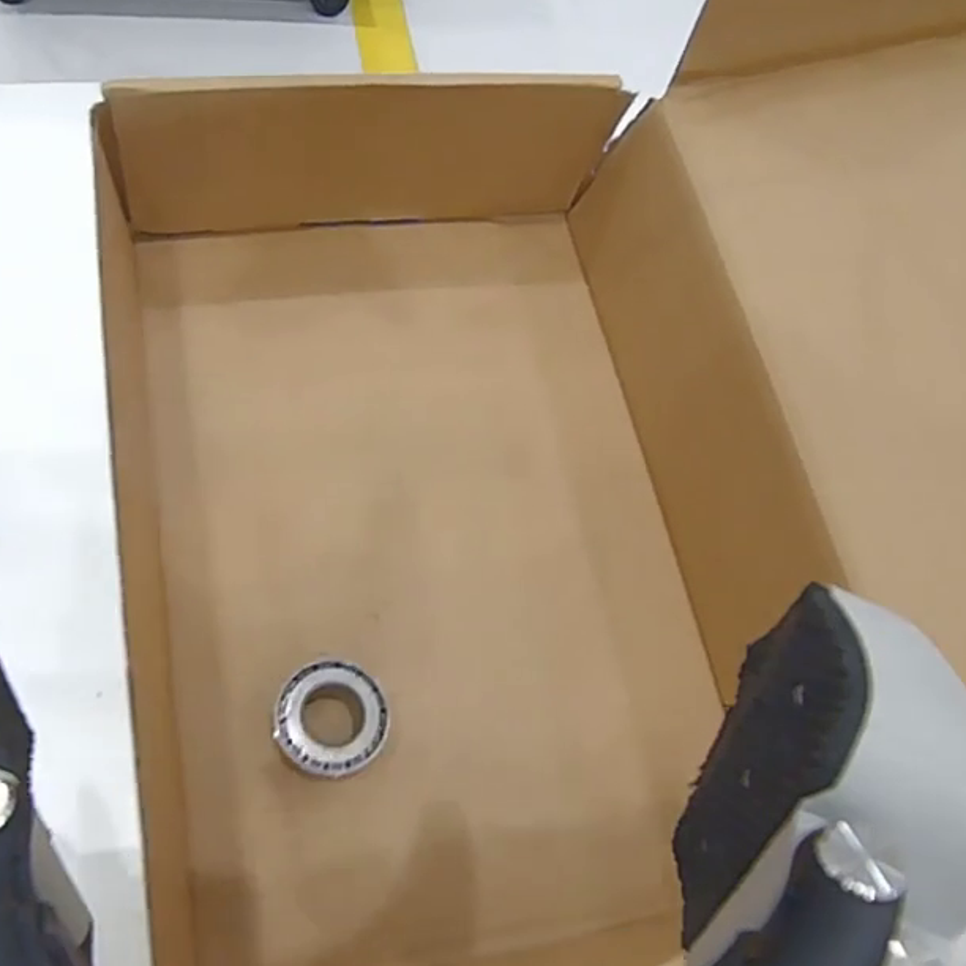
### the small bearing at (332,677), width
3.6 cm.

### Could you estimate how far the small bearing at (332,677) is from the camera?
25.0 cm.

